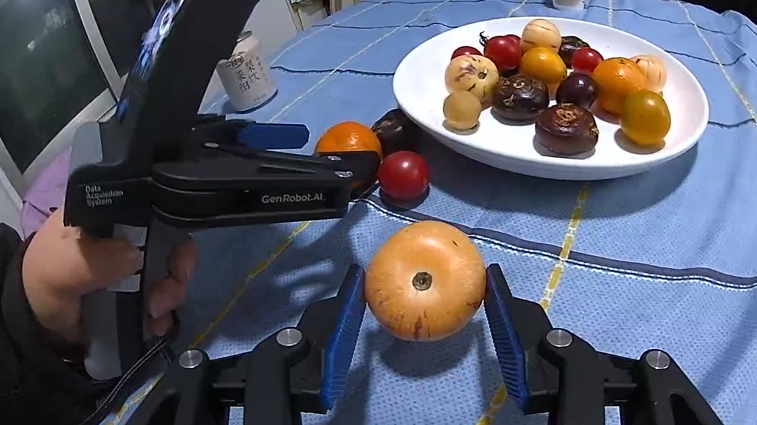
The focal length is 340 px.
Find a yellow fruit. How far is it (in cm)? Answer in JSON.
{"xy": [539, 62], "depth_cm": 24.3}
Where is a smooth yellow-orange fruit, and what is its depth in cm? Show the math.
Pixel: (425, 278)
Edges: (382, 325), (468, 240)
Size in the image = sqrt((468 - 382)^2 + (325 - 240)^2) = 121 px
True size ≈ 4.1 cm
Depth = focal length * true size / size in the image = 340 * 4.1 / 121 = 11.5 cm
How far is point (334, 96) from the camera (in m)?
0.35
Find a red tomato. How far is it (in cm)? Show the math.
Pixel: (403, 175)
Edges: (377, 175), (429, 175)
Size in the image = 429 - 377 = 52 px
True size ≈ 3.1 cm
Depth = focal length * true size / size in the image = 340 * 3.1 / 52 = 20.3 cm
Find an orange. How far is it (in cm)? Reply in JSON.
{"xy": [616, 77], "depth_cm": 20.8}
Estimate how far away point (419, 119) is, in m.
0.21
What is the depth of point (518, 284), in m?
0.16
